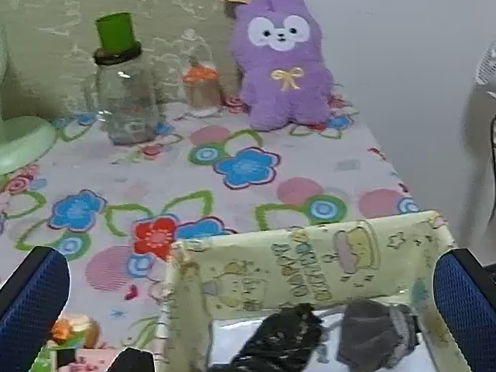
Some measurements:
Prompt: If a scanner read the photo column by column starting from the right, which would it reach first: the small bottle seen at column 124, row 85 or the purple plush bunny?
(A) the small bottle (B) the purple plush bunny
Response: B

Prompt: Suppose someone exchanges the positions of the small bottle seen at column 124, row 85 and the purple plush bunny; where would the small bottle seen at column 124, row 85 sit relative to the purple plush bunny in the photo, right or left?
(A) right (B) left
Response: A

